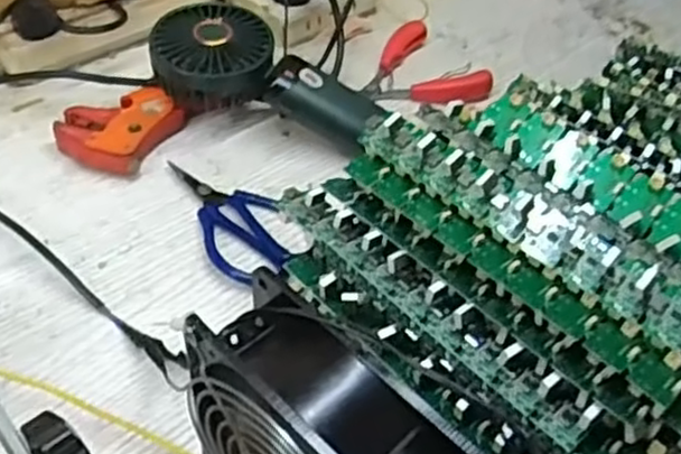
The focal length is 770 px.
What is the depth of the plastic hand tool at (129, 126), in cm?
55.6
